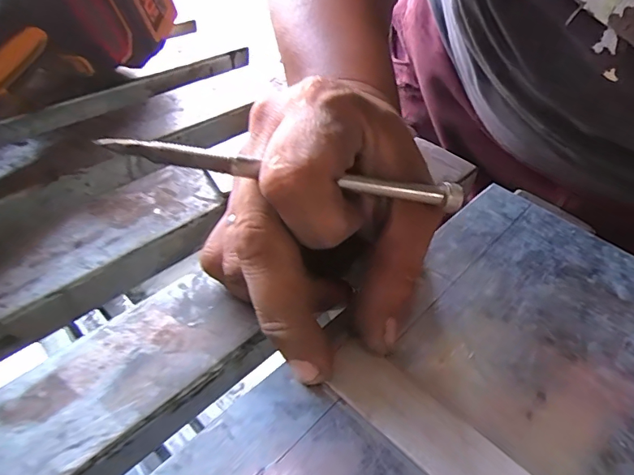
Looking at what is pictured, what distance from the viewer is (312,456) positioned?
0.517ft

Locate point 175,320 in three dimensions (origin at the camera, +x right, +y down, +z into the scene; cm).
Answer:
(-6.0, 3.5, 19.4)

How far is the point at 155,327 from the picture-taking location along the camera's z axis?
7.50 inches

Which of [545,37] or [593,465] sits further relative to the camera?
[545,37]

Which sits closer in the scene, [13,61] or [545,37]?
[13,61]

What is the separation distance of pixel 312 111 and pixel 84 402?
0.132 m

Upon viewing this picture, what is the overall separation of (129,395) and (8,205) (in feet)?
0.455

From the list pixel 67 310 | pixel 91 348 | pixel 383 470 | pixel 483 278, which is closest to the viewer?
pixel 383 470

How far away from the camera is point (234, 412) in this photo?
166 millimetres

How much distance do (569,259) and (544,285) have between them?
0.027m

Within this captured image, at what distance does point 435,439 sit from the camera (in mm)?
161

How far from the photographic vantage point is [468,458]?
0.516 feet

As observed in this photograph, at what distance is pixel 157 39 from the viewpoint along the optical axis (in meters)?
0.332

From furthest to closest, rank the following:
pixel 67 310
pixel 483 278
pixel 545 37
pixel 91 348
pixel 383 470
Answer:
pixel 545 37
pixel 483 278
pixel 67 310
pixel 91 348
pixel 383 470

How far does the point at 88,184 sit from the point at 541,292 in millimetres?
254

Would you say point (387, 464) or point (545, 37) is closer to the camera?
point (387, 464)

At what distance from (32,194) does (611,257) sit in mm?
311

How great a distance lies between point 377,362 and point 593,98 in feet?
0.698

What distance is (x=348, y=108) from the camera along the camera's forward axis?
17.1 centimetres

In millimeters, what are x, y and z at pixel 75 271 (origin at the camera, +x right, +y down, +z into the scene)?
(-109, 15, 206)

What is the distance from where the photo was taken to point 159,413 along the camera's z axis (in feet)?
0.546

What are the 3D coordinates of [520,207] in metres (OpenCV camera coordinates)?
(0.120, -0.018, 0.270)

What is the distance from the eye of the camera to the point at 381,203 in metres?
0.195
